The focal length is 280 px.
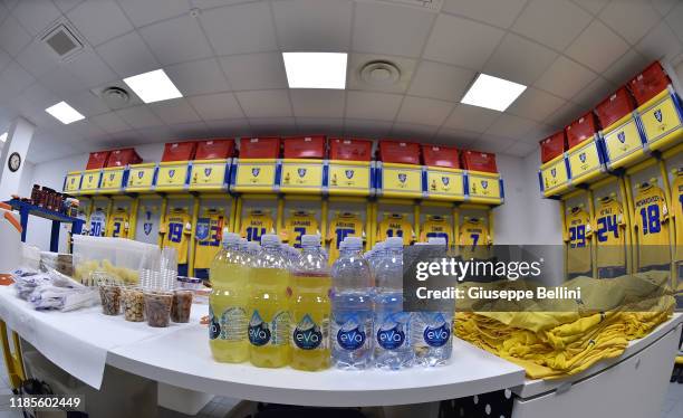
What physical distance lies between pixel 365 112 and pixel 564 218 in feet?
8.38

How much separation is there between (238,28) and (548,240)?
4069mm

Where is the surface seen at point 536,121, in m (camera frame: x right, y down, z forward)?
(2.24, -1.01, 3.18)

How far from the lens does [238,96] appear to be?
3.18 m

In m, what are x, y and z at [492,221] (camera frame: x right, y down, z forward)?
(1.96, 0.17, 3.59)

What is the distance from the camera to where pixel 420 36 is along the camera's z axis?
2352 mm

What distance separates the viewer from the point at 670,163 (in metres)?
2.20

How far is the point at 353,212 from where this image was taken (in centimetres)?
357

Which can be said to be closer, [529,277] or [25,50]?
[529,277]

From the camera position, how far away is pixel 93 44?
270cm

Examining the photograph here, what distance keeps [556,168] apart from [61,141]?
7.13 m

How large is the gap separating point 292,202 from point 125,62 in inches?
90.1

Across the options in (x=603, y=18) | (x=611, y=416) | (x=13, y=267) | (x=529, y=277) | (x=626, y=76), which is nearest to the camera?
(x=611, y=416)

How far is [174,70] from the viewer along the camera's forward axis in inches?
114

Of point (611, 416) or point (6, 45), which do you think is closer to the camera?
point (611, 416)

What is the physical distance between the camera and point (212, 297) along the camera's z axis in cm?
59

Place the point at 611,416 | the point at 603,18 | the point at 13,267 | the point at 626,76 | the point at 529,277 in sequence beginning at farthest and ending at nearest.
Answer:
the point at 626,76, the point at 603,18, the point at 13,267, the point at 529,277, the point at 611,416

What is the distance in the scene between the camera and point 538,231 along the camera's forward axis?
3.54 metres

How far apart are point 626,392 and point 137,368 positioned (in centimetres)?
122

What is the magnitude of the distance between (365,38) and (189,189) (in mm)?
2720

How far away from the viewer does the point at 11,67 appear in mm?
3105

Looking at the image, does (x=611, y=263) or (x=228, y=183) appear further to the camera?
(x=228, y=183)

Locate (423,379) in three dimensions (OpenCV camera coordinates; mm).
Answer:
(149, 309, 503)
